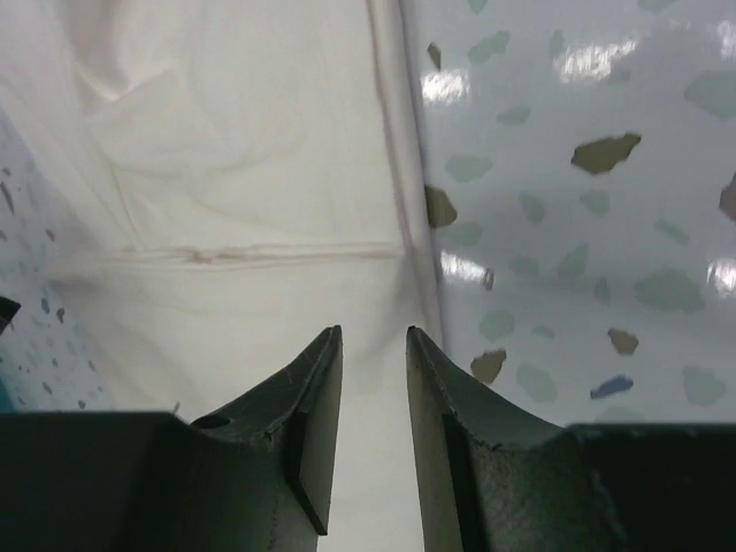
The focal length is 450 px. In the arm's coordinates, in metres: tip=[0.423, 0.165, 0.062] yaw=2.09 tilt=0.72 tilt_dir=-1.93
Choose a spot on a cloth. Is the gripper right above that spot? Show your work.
Cloth: at (223, 146)
Going straight down, the gripper lands at: (430, 293)
Error right in the picture ≈ -0.106 m
Error up in the picture ≈ 0.057 m
Picture right, in the arm's axes = (cos(yaw), sin(yaw)) = (cos(2.09), sin(2.09)) = (-0.496, 0.868)
Picture up, in the arm's axes = (-sin(yaw), cos(yaw)) = (-0.868, -0.496)
Move = error right × picture right + error up × picture up = -0.106 × (-0.496, 0.868) + 0.057 × (-0.868, -0.496) = (0.003, -0.120) m
Target = tip + move = (0.423, 0.165) + (0.003, -0.120) = (0.426, 0.045) m
Length of the move = √(0.003² + (-0.120)²) = 0.120 m
Lined up (within 0.02 m)? 0.120 ≥ 0.02, so no
